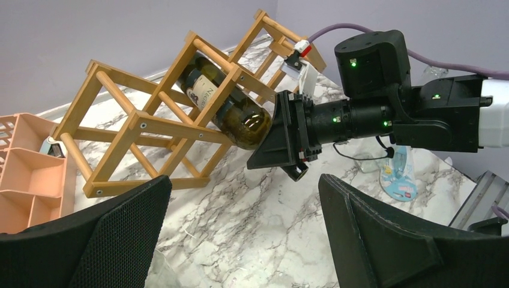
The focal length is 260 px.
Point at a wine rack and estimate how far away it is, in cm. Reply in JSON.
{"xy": [188, 131], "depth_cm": 36.3}
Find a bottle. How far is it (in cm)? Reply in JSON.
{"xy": [242, 120], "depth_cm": 39.5}
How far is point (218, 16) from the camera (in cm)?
72.9
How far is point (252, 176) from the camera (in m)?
0.54
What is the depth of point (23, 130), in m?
0.46
